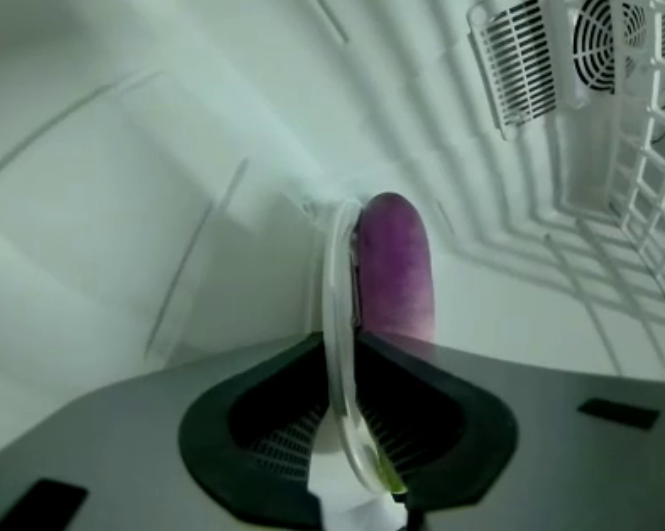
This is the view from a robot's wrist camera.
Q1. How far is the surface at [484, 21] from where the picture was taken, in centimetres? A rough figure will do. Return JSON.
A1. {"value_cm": 9}

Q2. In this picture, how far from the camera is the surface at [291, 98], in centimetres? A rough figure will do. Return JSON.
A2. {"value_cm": 14}

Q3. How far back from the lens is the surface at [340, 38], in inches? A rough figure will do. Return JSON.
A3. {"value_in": 4}

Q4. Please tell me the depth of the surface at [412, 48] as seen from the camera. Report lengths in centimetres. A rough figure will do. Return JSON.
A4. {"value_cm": 11}

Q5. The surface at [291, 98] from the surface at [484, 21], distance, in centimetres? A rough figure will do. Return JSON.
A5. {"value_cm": 13}

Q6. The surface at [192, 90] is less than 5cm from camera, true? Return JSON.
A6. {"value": false}

